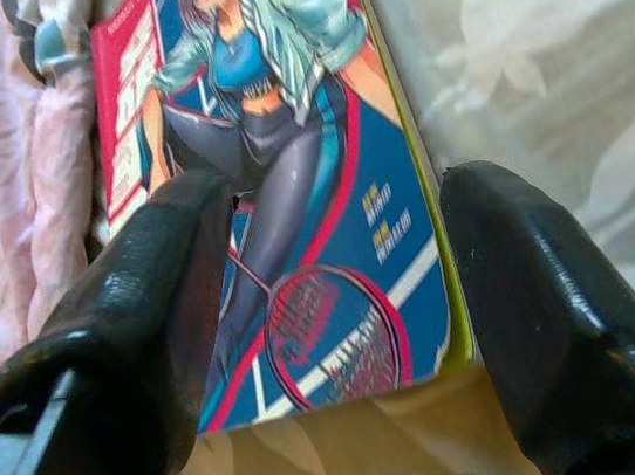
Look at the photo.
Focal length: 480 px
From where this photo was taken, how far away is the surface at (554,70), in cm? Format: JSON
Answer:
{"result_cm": 9.9}
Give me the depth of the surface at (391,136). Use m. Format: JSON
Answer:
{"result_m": 0.122}
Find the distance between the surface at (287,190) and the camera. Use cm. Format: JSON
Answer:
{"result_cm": 14.2}
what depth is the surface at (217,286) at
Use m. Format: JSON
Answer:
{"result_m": 0.089}
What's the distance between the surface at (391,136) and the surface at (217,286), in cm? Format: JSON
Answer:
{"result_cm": 6.3}
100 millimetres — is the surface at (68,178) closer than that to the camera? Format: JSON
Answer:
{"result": false}
